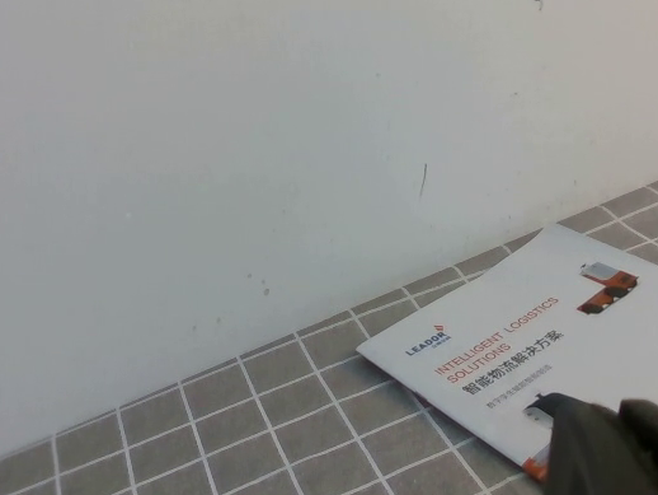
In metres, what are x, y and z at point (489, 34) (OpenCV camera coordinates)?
(0.118, -0.156, 0.574)

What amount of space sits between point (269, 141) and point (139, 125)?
9.3 centimetres

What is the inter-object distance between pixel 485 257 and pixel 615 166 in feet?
0.465

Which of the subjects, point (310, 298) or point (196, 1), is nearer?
point (196, 1)

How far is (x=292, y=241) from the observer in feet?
1.922

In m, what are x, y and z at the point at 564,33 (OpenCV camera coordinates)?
(0.180, -0.163, 0.600)

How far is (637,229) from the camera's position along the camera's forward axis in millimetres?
652

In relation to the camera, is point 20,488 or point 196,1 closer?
point 196,1

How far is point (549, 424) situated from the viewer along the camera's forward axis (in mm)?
479

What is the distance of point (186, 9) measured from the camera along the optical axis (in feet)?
1.554

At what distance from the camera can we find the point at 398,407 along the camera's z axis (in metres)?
0.527

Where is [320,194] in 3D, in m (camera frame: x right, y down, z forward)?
(-0.006, -0.040, 0.577)

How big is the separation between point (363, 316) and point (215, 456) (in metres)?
0.172

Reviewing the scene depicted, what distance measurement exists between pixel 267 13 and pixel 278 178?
116 mm

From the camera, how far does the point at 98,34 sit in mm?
458

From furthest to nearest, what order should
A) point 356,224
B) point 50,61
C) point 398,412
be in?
point 356,224, point 398,412, point 50,61

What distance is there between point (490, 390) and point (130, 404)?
0.898ft

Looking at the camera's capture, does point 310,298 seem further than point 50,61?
Yes

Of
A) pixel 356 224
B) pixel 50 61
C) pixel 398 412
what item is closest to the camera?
pixel 50 61

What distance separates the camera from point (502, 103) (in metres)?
0.607

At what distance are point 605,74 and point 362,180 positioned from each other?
220 millimetres

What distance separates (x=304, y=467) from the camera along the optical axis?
1.627 feet

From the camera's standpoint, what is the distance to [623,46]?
62.8 cm
